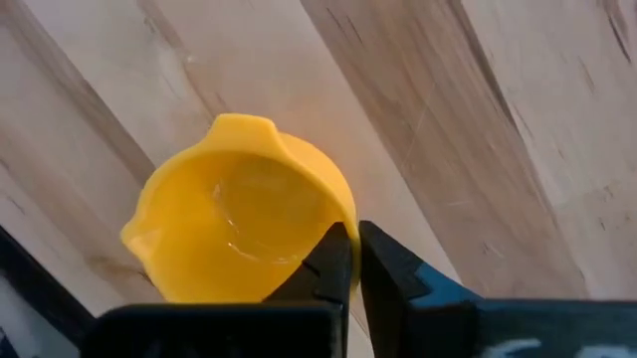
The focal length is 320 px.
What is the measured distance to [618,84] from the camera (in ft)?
0.35

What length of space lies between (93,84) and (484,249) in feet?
0.58

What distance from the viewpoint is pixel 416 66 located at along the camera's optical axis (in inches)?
4.45

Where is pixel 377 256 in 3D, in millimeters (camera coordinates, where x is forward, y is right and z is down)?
(78, 13, 19)

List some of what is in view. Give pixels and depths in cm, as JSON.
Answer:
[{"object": "yellow cup", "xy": [239, 236], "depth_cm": 13.5}]

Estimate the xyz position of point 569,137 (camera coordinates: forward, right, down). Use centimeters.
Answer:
(11.6, 8.9, -1.5)

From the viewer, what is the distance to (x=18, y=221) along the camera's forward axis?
161 mm

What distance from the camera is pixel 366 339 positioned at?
16.4 centimetres

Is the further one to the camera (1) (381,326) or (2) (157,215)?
(2) (157,215)

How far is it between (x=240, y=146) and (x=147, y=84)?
64mm

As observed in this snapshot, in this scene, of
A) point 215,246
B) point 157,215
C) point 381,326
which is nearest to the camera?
point 381,326

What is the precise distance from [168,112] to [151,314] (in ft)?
0.37

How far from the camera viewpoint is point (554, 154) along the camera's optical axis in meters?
0.12

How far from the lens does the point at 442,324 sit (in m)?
0.05

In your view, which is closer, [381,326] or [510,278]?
[381,326]

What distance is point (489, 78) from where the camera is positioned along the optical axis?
11.2 centimetres

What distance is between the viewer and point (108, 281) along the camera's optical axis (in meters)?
0.17

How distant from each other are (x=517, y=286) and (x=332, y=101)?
114mm
